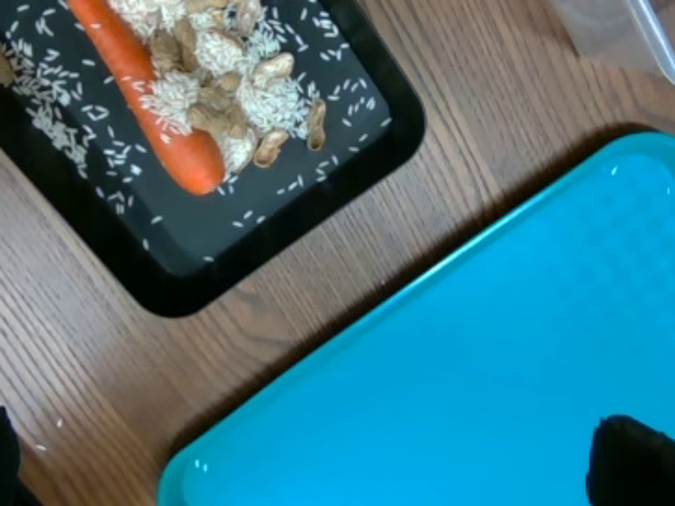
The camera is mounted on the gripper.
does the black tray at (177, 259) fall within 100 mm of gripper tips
No.
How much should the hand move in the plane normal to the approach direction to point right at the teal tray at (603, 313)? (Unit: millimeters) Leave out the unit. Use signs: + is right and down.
+198, +156
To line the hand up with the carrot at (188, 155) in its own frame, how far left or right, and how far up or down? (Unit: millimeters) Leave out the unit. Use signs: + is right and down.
-62, +37
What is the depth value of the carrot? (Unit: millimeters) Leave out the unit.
323
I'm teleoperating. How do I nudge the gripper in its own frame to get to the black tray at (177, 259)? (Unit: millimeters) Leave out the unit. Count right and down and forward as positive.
-77, +107, +248
